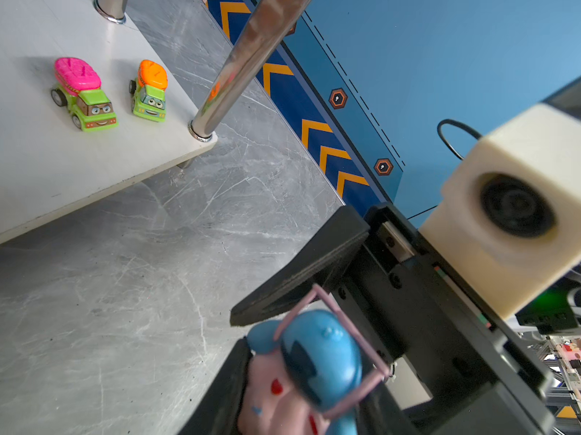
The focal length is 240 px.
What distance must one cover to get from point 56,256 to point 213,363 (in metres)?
0.183

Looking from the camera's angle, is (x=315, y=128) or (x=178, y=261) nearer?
(x=178, y=261)

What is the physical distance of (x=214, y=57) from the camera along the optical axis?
0.496 meters

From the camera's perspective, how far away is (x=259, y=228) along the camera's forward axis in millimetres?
404

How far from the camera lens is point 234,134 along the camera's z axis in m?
0.449

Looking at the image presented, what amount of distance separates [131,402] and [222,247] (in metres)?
0.173

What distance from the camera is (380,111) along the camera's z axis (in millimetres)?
561

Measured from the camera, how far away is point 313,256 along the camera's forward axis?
11.9cm

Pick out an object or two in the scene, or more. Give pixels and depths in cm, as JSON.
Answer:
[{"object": "pink car", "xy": [82, 94], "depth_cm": 20.4}, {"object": "orange car", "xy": [150, 90], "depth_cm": 24.8}]

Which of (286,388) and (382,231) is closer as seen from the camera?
(286,388)

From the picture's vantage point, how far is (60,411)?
198mm

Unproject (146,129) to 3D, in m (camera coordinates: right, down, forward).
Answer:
(-0.152, -0.088, 0.262)

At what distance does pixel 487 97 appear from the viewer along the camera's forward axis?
1.527 ft

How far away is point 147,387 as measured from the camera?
9.35 inches

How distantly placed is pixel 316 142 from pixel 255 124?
0.214 metres

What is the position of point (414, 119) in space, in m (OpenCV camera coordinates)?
(0.281, -0.207, 0.538)

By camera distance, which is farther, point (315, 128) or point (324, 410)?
point (315, 128)

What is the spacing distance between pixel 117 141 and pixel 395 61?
528mm
